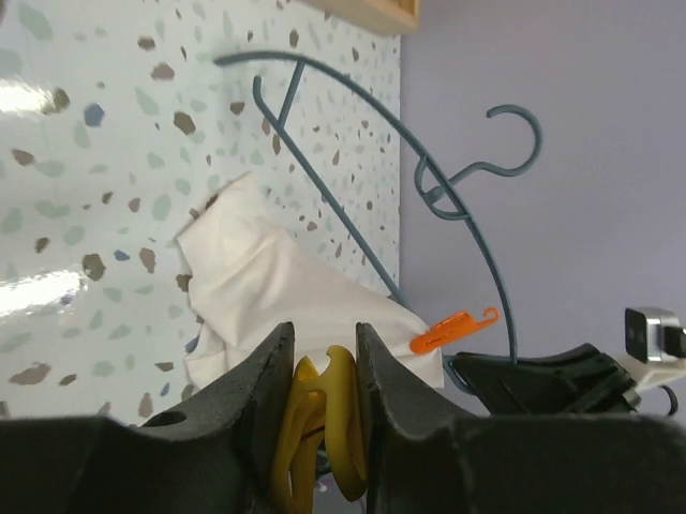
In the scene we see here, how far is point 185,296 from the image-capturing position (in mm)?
348

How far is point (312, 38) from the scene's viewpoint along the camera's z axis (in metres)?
0.460

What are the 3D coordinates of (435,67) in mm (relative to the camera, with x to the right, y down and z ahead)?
(133, -298, 643)

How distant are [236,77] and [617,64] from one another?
1.573 feet

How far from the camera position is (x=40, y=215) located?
248mm

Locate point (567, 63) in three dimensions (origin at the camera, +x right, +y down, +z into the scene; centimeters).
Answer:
(29.2, -26.4, 55.5)

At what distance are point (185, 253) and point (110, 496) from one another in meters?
0.329

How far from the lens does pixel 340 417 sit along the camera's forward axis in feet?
0.360

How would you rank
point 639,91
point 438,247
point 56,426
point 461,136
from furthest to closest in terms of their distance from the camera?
point 438,247 > point 461,136 > point 639,91 > point 56,426

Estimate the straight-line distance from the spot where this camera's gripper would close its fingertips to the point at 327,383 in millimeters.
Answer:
30

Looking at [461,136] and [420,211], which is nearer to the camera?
[461,136]

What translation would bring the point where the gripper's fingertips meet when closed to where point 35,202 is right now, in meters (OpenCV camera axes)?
(-0.179, -0.059, 0.097)

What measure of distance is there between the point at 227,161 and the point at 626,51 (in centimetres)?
51.2

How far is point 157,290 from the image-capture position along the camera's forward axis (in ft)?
1.063

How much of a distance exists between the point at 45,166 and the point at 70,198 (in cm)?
2.3

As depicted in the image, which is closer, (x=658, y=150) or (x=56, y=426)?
(x=56, y=426)

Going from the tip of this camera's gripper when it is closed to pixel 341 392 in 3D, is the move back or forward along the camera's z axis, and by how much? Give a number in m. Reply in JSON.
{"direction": "back", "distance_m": 0.031}

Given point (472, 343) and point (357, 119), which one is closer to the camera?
point (357, 119)

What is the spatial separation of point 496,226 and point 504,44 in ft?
0.860

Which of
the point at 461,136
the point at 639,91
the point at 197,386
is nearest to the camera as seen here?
the point at 197,386

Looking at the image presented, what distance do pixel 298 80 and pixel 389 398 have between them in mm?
427

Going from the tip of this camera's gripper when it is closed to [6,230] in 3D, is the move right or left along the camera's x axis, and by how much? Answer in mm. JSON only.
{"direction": "left", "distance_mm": 187}

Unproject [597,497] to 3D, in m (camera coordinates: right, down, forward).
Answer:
(0.018, 0.017, 0.030)

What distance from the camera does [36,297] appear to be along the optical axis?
25.2cm

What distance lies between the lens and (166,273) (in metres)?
0.330

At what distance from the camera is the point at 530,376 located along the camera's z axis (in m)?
0.336

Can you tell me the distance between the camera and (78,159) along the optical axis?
10.39 inches
